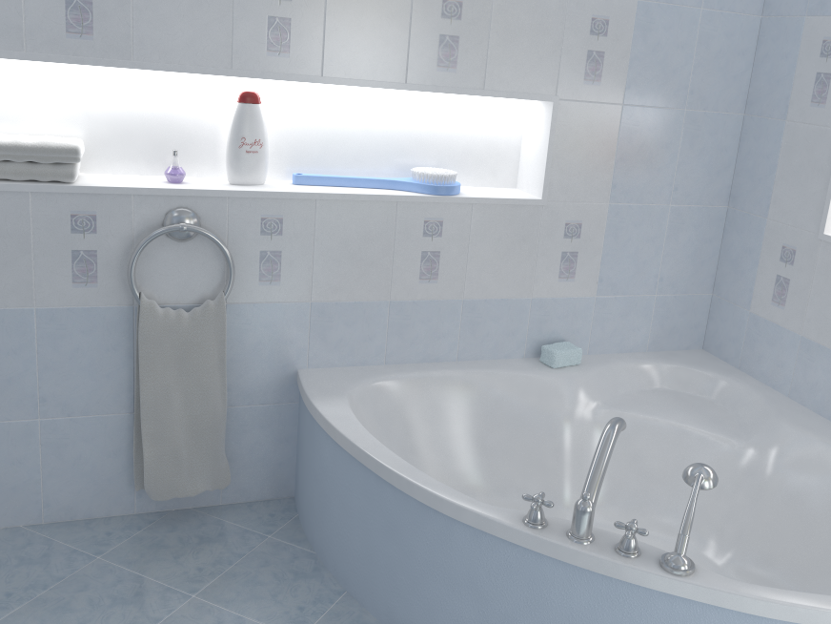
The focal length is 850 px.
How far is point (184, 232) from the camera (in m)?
2.378
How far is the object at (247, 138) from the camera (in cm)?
250.4
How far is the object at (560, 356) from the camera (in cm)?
291.9
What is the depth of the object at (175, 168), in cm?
243.8
